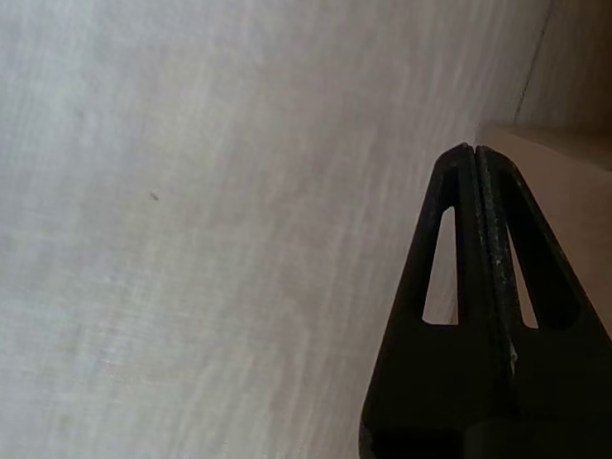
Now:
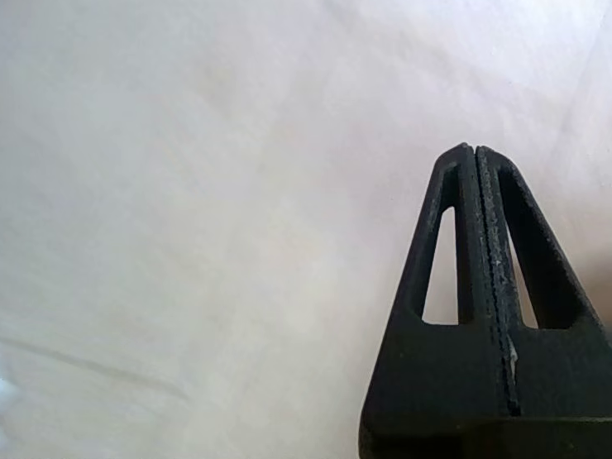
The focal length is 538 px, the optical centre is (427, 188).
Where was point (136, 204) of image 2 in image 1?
out of view
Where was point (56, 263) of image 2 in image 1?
out of view
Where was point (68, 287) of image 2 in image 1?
out of view
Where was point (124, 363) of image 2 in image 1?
out of view
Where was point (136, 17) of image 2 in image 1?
out of view
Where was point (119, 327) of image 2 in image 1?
out of view
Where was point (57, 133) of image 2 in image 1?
out of view
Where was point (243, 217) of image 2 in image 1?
out of view
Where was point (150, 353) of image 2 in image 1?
out of view
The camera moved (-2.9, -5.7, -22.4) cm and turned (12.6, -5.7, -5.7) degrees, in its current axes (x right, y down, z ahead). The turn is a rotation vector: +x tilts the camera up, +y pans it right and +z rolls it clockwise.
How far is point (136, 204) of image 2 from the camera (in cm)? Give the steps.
Match in image 1: out of view, so can't triangulate
Depth by eye ~ 38.0 cm
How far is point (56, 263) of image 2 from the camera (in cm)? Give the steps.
Match in image 1: out of view, so can't triangulate
Depth by eye ~ 37.4 cm
